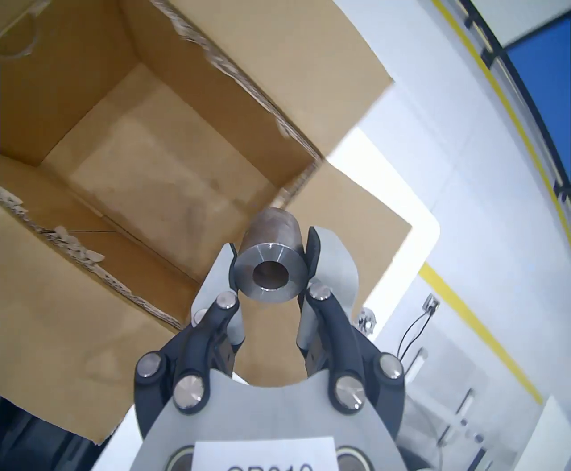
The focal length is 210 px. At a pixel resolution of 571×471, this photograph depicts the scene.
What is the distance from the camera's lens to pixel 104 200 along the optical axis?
307 millimetres

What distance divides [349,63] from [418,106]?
4.840 ft

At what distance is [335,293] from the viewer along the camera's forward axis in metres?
0.093

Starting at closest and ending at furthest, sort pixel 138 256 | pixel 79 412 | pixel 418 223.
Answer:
pixel 79 412 < pixel 138 256 < pixel 418 223

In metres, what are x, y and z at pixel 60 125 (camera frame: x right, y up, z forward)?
(-0.314, 0.154, 0.283)

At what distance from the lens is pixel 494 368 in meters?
1.607

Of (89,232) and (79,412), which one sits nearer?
(79,412)

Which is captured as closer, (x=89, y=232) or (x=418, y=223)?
(x=89, y=232)

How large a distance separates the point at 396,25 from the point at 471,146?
978 millimetres

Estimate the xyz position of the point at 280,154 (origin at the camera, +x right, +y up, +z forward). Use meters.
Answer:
(0.000, 0.103, 0.286)

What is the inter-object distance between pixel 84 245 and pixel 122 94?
9.72 inches

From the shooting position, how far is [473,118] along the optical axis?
148.3cm

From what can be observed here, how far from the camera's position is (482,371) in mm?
1545

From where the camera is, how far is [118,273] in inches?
8.75

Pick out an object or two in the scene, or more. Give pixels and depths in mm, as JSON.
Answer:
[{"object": "metal cylinder", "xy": [267, 241], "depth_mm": 103}]

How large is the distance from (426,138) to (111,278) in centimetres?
169.4

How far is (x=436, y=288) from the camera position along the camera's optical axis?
4.492 feet

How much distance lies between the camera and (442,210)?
1377 mm
